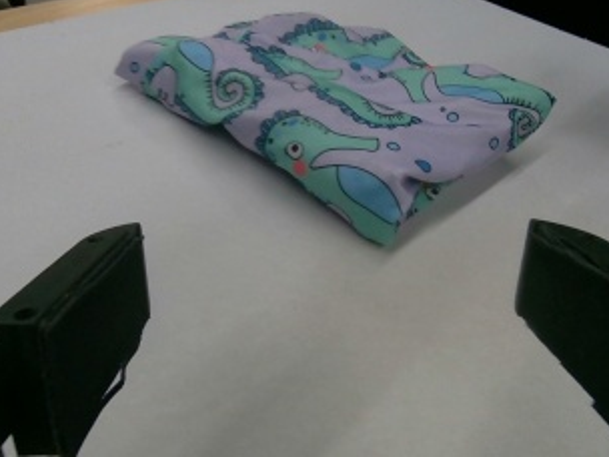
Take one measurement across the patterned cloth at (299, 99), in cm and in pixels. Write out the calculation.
True span ≈ 20.7 cm
Endpoints: (153, 38), (472, 171)
Span in pixels = sqrt((472 - 153)^2 + (171 - 38)^2) = 346 px
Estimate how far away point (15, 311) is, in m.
0.062
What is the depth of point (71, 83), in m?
0.293
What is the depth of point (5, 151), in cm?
24.1
